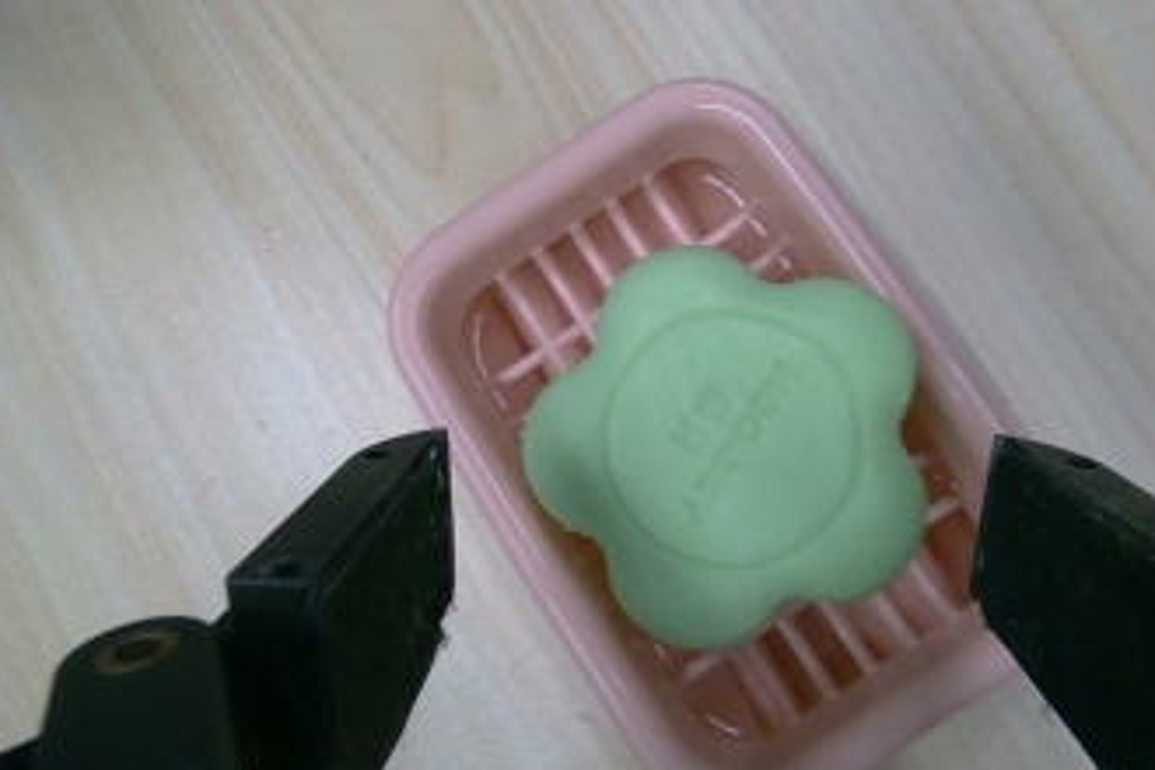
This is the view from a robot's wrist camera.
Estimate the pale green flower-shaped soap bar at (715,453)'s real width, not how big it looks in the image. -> About 0.058 metres.
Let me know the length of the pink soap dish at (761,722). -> About 0.121 metres.
